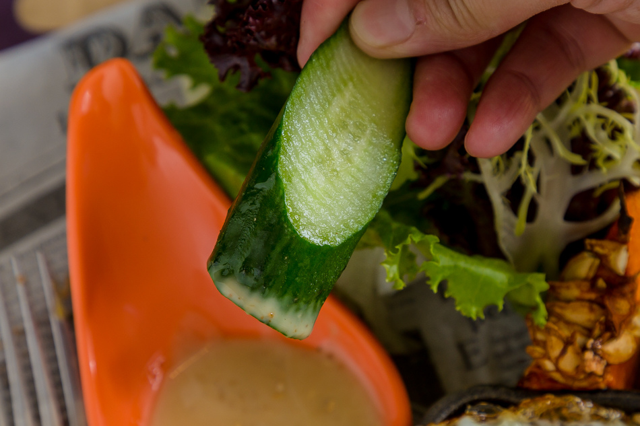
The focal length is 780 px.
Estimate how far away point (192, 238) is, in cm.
27.4
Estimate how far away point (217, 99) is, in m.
0.29
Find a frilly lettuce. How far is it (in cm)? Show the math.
Position in the image: (455, 270)
Edges: (366, 234), (545, 309)
Size in the image = sqrt((545 - 366)**2 + (309 - 234)**2) = 194 px
Physical size ~ 6.1 cm
Distance = focal length * physical size / size in the image = 780 * 6.1 / 194 = 24.5 cm
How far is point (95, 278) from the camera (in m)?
0.25
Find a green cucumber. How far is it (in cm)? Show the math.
Position in the image: (312, 186)
Edges: (253, 315), (372, 59)
Size in the image = sqrt((372 - 253)**2 + (315 - 59)**2) = 282 px
Physical size ~ 7.5 cm
Distance = focal length * physical size / size in the image = 780 * 7.5 / 282 = 20.7 cm
